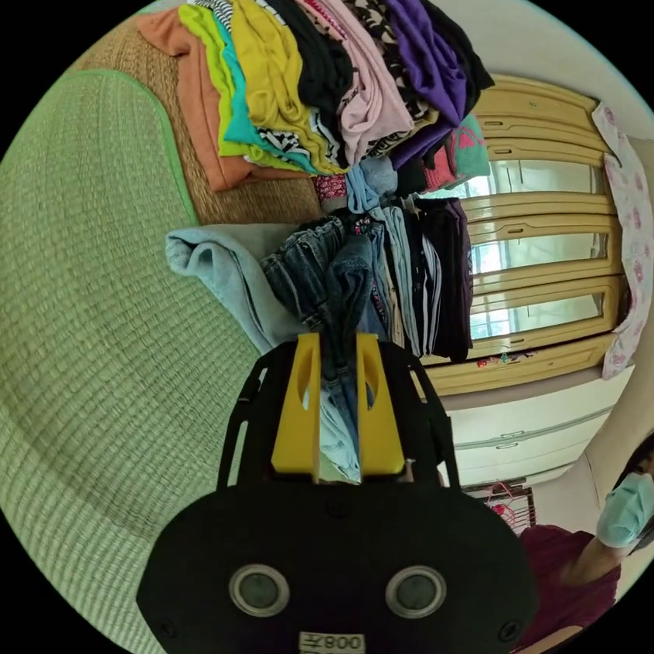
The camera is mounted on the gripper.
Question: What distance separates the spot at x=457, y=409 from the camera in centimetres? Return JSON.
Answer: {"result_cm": 229.7}

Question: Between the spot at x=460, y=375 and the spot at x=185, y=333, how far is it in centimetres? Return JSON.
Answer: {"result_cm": 252.3}

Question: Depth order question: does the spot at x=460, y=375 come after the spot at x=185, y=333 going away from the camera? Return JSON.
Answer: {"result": true}

